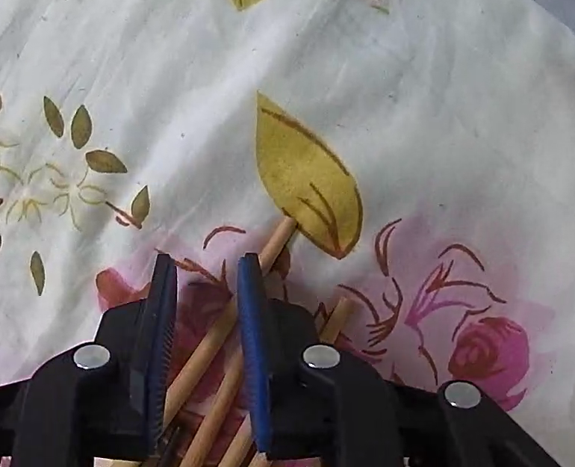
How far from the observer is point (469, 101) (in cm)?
13.7

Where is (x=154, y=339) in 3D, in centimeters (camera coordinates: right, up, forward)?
(-2.6, -2.2, 9.1)

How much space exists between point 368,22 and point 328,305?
0.289ft

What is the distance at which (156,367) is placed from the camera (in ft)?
0.276

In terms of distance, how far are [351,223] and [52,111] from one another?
99 mm

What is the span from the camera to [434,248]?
0.140m

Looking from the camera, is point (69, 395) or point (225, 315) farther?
point (225, 315)

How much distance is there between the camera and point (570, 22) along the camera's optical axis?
473 mm

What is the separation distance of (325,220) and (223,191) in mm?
31

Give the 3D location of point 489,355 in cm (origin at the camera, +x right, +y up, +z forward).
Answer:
(7.0, -4.3, 14.4)

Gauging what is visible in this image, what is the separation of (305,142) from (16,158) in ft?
0.302

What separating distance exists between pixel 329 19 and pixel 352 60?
15 millimetres

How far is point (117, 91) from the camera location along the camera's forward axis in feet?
0.423

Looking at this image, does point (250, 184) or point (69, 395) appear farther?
point (250, 184)

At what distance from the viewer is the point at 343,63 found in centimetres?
13.3

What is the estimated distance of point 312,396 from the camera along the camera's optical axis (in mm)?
81

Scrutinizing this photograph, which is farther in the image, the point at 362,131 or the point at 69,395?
the point at 362,131

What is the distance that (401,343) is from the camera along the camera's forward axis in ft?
0.465

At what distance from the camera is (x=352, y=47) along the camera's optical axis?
0.133 metres

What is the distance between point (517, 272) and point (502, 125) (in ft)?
0.159

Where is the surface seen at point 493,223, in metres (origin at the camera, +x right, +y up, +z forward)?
(0.068, 0.001, 0.141)
